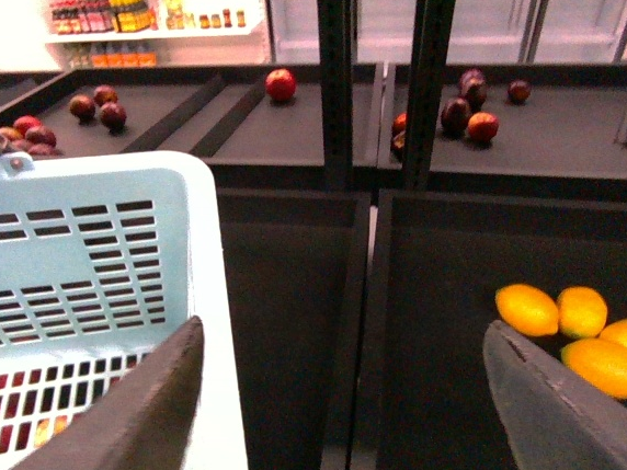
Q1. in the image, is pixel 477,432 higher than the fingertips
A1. no

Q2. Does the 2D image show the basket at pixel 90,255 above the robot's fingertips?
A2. yes

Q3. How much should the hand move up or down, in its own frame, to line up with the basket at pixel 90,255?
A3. 4.6 in down

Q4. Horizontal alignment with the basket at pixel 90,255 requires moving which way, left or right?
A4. left

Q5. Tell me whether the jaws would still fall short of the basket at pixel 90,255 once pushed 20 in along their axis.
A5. no

